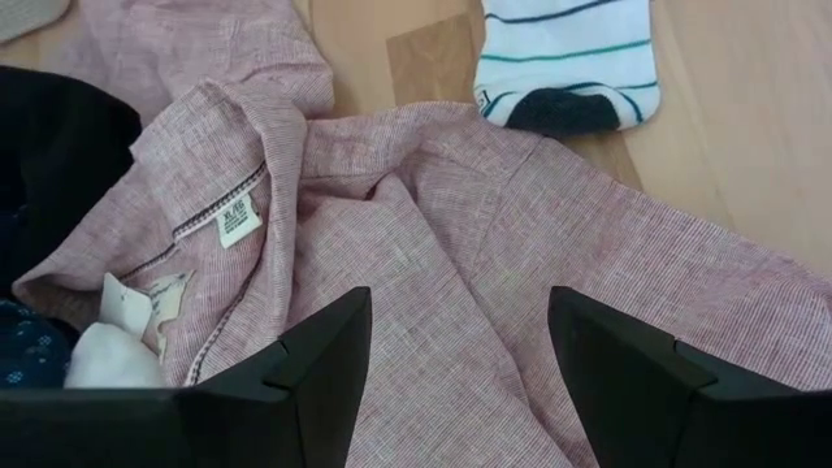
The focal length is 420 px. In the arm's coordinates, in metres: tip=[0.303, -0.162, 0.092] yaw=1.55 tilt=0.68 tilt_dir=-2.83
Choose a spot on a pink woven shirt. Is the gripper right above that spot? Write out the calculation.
Pink woven shirt: at (428, 234)
Going straight down, the gripper lands at: (485, 328)
Error right in the image ≈ -0.021 m
Error up in the image ≈ 0.039 m
Image right, in the arm's axes = (cos(yaw), sin(yaw)) = (cos(1.55), sin(1.55)) = (0.021, 1.000)
Image up, in the arm's axes = (-sin(yaw), cos(yaw)) = (-1.000, 0.021)
Move = error right · image right + error up · image up = -0.021 · (0.021, 1.000) + 0.039 · (-1.000, 0.021) = (-0.039, -0.020) m
Goal = tip + move = (0.303, -0.162) + (-0.039, -0.020) = (0.264, -0.182) m
Length of the move = √((-0.039)² + (-0.020)²) = 0.044 m
Lined up (within 0.02 m)? 0.044 ≥ 0.02, so no
